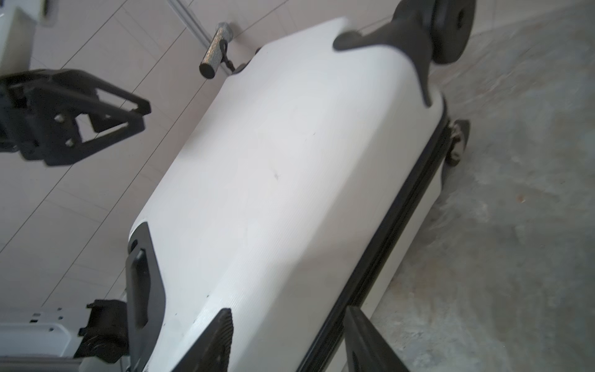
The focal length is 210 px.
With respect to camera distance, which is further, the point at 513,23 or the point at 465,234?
the point at 513,23

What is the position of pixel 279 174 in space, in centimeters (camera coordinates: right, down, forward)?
(-0.7, -1.4, 14.9)

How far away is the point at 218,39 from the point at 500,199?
2.225ft

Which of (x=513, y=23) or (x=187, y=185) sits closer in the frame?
(x=187, y=185)

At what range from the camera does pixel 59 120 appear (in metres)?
0.195

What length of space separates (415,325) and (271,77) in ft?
1.007

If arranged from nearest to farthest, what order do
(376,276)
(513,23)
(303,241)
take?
1. (303,241)
2. (376,276)
3. (513,23)

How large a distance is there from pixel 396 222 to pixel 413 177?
0.117ft

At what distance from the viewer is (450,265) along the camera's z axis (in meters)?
0.247

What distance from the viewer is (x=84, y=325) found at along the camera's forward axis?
1.285ft

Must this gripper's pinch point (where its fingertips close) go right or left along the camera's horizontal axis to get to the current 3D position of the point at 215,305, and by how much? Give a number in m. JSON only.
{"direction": "left", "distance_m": 0.049}

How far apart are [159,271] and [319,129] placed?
19.1 centimetres

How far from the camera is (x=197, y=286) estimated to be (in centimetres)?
15.6

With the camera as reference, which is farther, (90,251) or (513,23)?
(90,251)

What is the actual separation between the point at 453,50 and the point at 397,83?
7.6 cm

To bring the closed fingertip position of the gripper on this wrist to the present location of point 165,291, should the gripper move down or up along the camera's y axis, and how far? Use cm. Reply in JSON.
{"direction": "down", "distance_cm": 2.6}

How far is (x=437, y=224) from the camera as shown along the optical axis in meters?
0.275

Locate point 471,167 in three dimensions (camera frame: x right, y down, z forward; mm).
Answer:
(250, -37, 286)

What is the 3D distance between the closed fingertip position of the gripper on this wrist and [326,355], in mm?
92

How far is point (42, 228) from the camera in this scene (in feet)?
1.833

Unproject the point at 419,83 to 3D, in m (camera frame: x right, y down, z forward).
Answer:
(0.094, -0.076, 0.150)

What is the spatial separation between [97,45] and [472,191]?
90.1 centimetres

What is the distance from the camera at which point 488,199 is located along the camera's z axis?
257mm

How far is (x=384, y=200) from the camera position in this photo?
15.1 centimetres

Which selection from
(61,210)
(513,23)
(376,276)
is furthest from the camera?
(61,210)

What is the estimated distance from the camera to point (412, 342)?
23.3 centimetres

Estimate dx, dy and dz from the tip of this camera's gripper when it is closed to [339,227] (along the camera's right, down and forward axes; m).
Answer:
(0.033, -0.031, 0.042)
